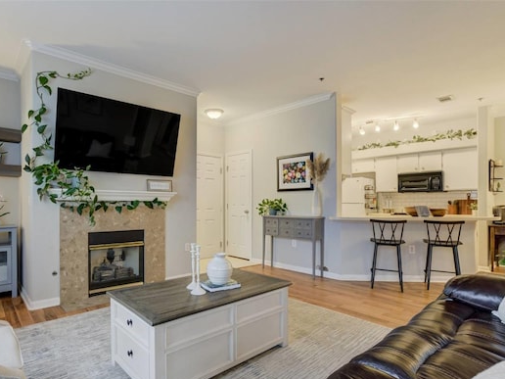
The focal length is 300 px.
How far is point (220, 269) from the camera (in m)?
2.13
